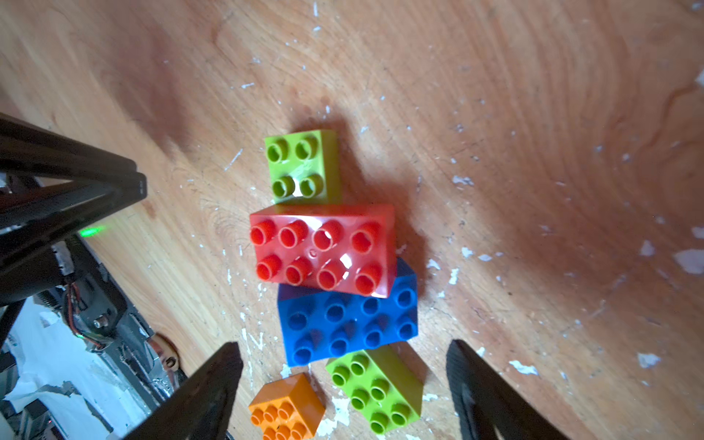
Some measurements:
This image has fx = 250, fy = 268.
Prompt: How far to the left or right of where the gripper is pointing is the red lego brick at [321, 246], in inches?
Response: 0.4 in to the left.

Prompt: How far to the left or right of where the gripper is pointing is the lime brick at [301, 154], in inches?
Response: 0.8 in to the left.

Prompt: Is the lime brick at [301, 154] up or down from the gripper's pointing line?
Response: Up.

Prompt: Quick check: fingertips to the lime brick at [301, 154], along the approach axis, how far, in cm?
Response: 5.2 cm.

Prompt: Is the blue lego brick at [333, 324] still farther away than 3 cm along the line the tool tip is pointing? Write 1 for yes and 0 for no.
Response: 0

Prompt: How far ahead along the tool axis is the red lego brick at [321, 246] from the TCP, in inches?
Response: 0.8 in.

